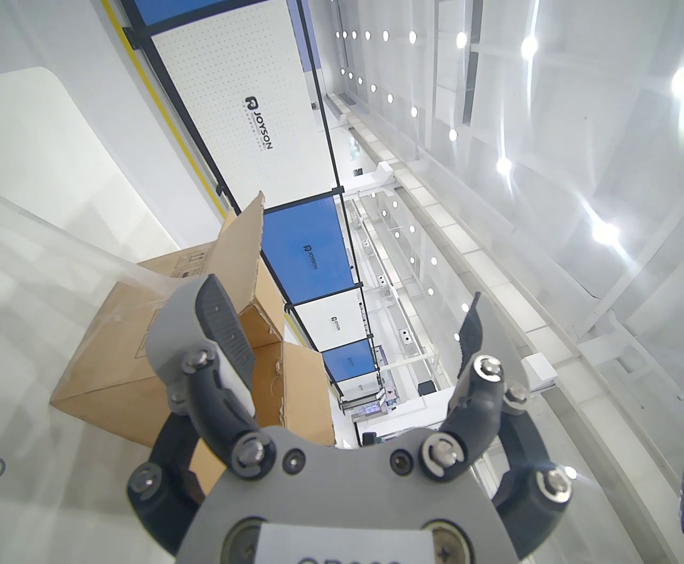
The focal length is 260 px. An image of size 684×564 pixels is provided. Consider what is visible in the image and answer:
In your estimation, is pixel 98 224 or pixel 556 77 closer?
pixel 98 224

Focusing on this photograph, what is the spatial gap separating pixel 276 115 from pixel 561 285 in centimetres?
550.7

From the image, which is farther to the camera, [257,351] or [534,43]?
[534,43]

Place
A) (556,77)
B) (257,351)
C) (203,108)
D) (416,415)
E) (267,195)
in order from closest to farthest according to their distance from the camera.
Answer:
(257,351)
(203,108)
(267,195)
(556,77)
(416,415)

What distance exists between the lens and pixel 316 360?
70.7 cm

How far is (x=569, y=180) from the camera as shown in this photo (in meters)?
3.887

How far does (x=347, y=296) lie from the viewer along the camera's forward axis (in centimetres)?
387.3

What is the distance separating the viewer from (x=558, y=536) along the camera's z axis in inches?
170.03

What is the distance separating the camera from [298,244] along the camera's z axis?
3.019 meters

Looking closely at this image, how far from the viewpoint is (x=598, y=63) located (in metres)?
2.846

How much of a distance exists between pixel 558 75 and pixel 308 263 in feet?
14.987

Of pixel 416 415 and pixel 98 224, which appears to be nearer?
pixel 98 224

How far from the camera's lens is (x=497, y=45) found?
4.024 metres

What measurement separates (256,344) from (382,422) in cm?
711.7

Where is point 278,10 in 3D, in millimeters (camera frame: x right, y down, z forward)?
(-489, -1859, 1623)

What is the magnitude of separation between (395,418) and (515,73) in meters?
7.708

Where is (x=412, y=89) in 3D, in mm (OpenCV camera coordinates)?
(1591, -4805, 6205)

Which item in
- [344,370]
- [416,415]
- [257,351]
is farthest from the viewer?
[416,415]

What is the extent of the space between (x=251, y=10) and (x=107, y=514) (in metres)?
2.519

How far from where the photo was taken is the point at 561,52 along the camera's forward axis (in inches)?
126.32

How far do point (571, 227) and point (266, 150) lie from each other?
4.911 m

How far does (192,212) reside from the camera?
6.154 ft

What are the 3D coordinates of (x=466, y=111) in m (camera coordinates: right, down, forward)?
(2.490, -3.636, 5.273)
